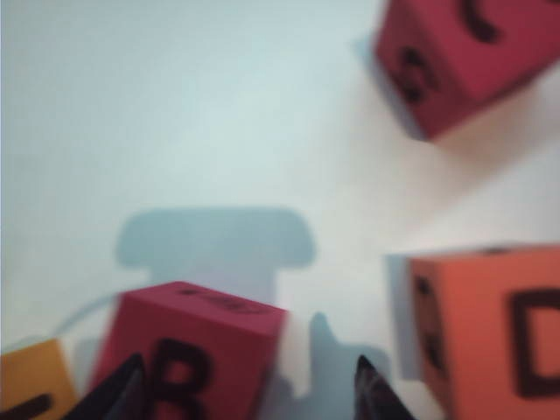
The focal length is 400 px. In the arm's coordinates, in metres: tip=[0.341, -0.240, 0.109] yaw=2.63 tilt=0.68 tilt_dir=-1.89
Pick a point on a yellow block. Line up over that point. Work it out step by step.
Yellow block: at (36, 381)
Where the gripper would land: (267, 351)
Error right in the image ≈ -0.097 m
Error up in the image ≈ -0.021 m
Image right, in the arm's axes = (cos(yaw), sin(yaw)) = (cos(2.63), sin(2.63)) = (-0.872, 0.490)
Image up, in the arm's axes = (-sin(yaw), cos(yaw)) = (-0.490, -0.872)
Move = error right × image right + error up × image up = -0.097 × (-0.872, 0.490) + (-0.021) × (-0.490, -0.872) = (0.095, -0.029) m
Goal = tip + move = (0.341, -0.240) + (0.095, -0.029) = (0.436, -0.269) m
Length of the move = √(0.095² + (-0.029)²) = 0.099 m
Lined up already (within 0.02 m)? 0.099 ≥ 0.02, so no
